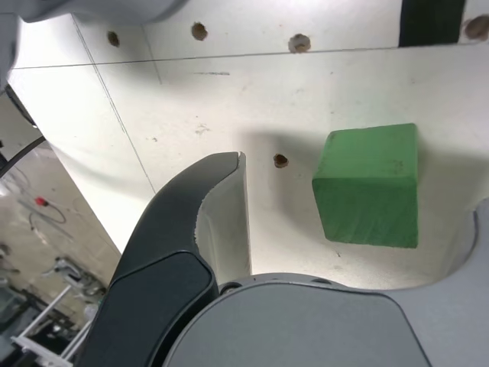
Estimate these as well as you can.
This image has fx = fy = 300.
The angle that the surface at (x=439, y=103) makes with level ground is 0 degrees.
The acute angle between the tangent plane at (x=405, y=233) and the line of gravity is 87 degrees.
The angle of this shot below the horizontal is 43 degrees.
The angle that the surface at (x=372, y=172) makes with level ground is 85 degrees.
